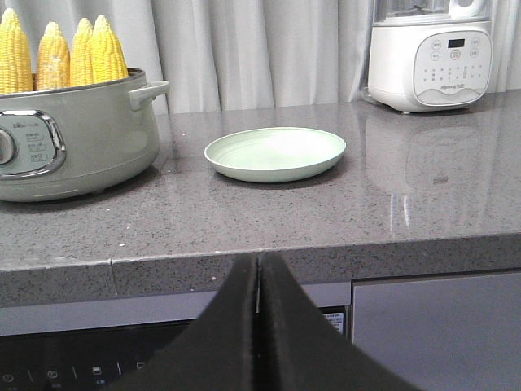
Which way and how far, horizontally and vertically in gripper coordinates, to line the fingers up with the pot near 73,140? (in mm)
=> left: 202mm, down: 48mm
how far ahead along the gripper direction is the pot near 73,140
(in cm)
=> 34.4cm
